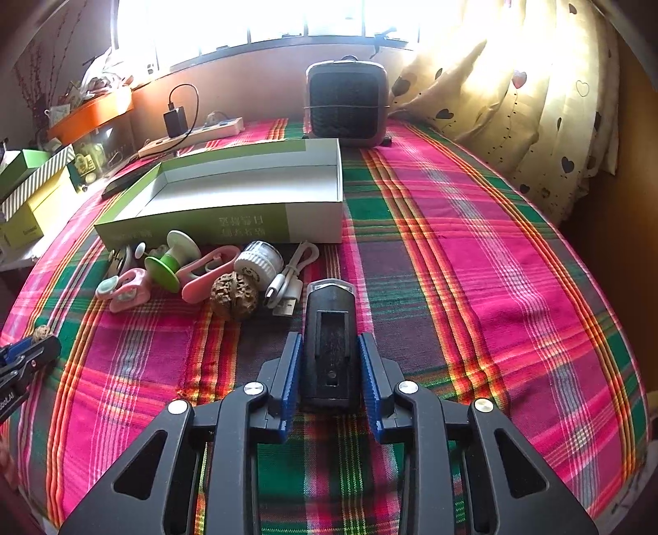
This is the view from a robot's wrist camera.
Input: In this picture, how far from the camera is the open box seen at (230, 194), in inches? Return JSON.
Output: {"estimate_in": 9.6}
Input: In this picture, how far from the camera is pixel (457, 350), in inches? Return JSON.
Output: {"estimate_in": 4.8}
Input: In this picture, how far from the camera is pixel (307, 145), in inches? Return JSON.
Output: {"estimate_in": 10.3}
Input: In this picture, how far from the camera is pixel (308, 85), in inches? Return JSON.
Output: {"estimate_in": 10.8}
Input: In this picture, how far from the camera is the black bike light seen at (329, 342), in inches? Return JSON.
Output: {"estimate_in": 4.2}
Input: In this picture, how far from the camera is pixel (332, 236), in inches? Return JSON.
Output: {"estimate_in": 7.1}
